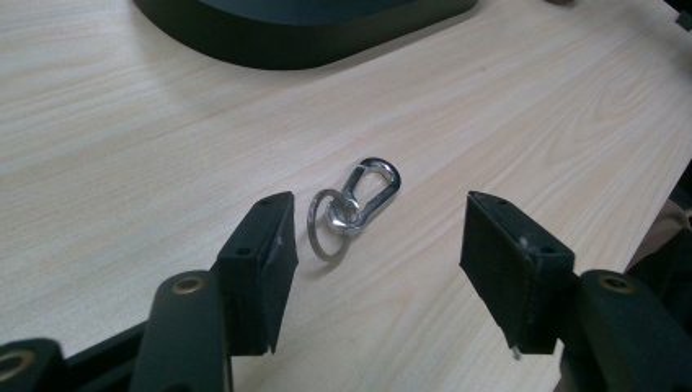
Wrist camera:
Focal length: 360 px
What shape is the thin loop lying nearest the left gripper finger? It is a round ring.
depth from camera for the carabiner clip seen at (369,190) About 17.1 cm.
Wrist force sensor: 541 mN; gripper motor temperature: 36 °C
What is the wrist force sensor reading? The wrist force sensor reads 541 mN.
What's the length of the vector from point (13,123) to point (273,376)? About 13.8 cm.
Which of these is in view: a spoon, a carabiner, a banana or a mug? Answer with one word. Carabiner
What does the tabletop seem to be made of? Light wood or wood laminate
